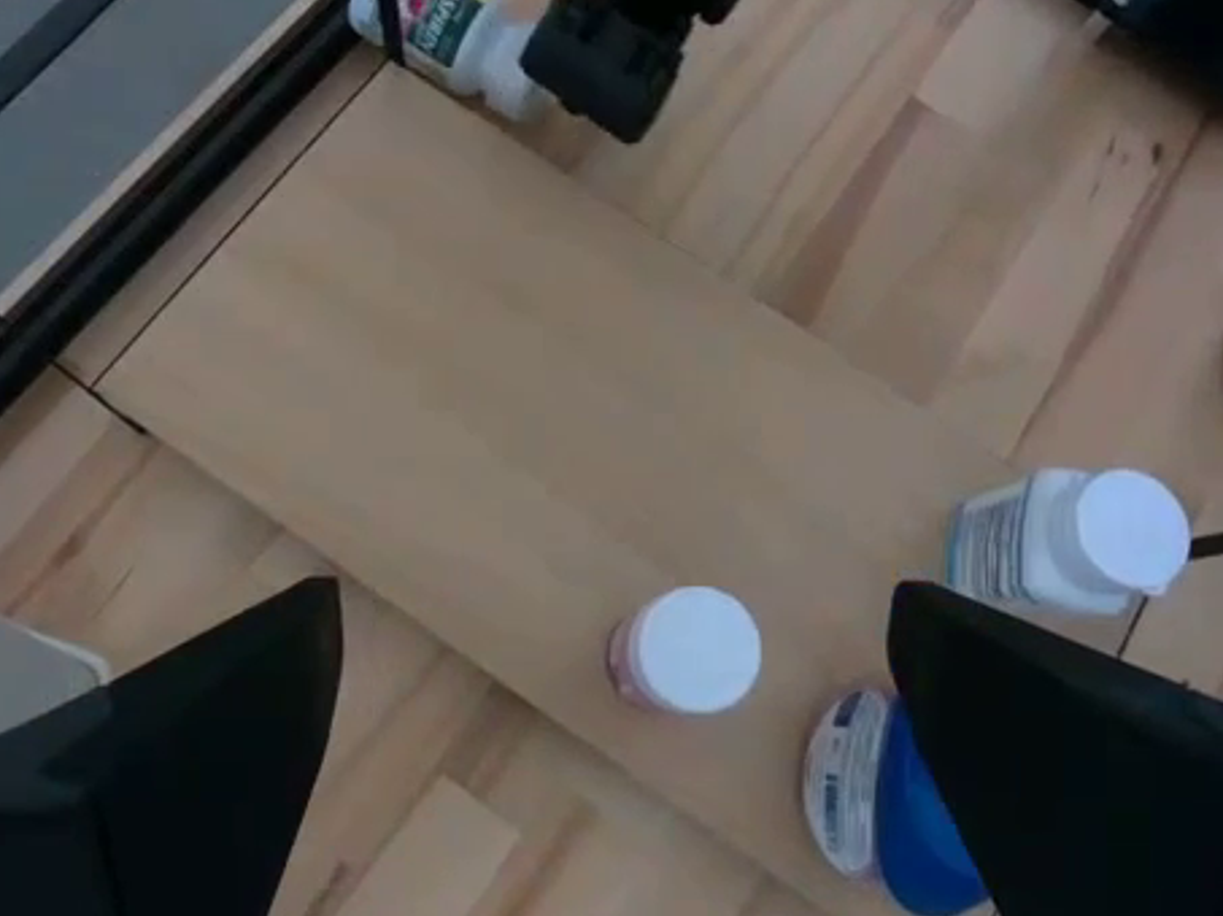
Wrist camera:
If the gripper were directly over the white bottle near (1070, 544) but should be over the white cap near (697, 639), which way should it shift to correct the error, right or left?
Left.

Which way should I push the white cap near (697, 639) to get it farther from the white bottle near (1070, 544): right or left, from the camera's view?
Left.

